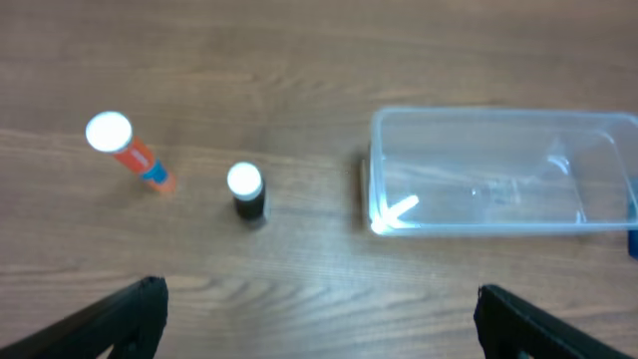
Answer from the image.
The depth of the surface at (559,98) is 49.5 cm.
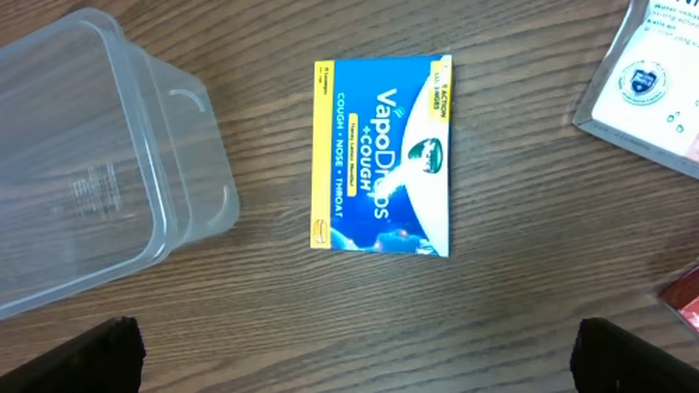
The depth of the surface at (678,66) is 21.0 cm.
